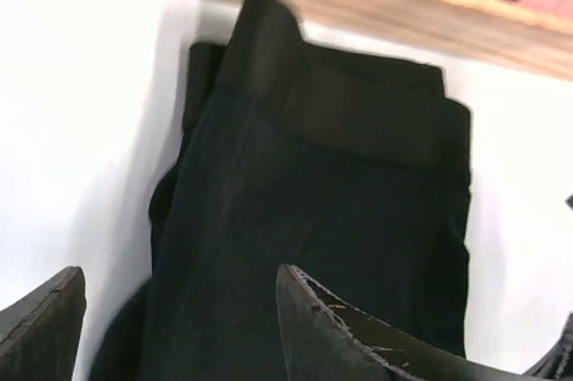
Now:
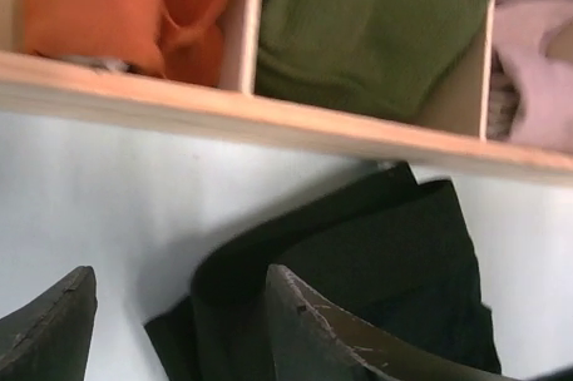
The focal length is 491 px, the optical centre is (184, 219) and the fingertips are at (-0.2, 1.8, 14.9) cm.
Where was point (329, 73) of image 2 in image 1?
out of view
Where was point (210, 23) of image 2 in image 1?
out of view
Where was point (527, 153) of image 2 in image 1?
[537, 14]
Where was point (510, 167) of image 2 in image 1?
[520, 28]
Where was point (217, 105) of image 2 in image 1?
out of view
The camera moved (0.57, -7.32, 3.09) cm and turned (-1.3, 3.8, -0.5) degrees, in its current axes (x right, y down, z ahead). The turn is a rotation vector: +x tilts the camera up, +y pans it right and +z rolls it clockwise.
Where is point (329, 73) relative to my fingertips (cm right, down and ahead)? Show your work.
In image 1: out of view, so can't triangulate
Depth by eye ≈ 18.4 cm
Right of the camera = (x - centre x) × depth / focal length = (329 - 184) × 18.4 / 491 = 5.4 cm
Down from the camera = (y - centre y) × depth / focal length = (73 - 219) × 18.4 / 491 = -5.5 cm
From the fingertips = (right, down, depth) - fingertips = (5.4, -5.5, 18.4) - (-0.2, 1.8, 14.9) = (5.6, -7.3, 3.5) cm
Between the fingers? no
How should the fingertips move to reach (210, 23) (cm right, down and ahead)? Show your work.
In image 1: out of view, so can't triangulate
Depth by eye ≈ 15.3 cm
Right of the camera = (x - centre x) × depth / focal length = (210 - 184) × 15.3 / 491 = 0.8 cm
Down from the camera = (y - centre y) × depth / focal length = (23 - 219) × 15.3 / 491 = -6.1 cm
From the fingertips = (right, down, depth) - fingertips = (0.8, -6.1, 15.3) - (-0.2, 1.8, 14.9) = (1.0, -7.9, 0.4) cm
Between the fingers? no
